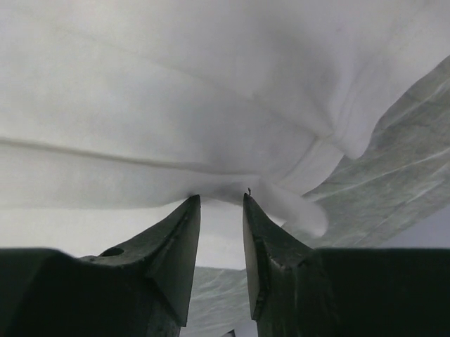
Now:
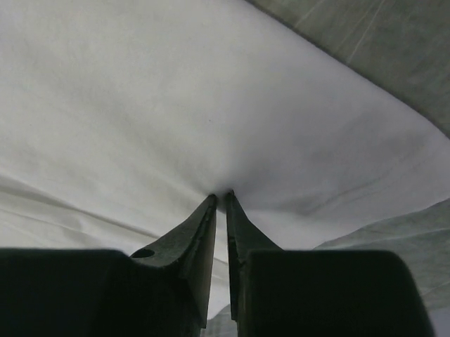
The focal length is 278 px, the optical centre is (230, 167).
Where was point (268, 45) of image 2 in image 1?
out of view
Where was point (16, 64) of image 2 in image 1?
out of view
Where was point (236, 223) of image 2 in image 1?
on the gripper
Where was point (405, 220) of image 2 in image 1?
[361, 168]
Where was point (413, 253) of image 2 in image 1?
[362, 200]
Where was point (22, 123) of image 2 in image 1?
out of view
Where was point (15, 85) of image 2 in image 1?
out of view
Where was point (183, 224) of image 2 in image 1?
on the gripper
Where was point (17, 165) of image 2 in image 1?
out of view
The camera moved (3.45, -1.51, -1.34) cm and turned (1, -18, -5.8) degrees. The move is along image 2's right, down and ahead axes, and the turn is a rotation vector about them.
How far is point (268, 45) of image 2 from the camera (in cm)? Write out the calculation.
In image 1: out of view, so can't triangulate
Estimated depth ~ 9.2 cm
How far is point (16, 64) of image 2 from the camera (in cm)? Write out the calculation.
In image 1: out of view, so can't triangulate
Estimated depth ~ 10.5 cm
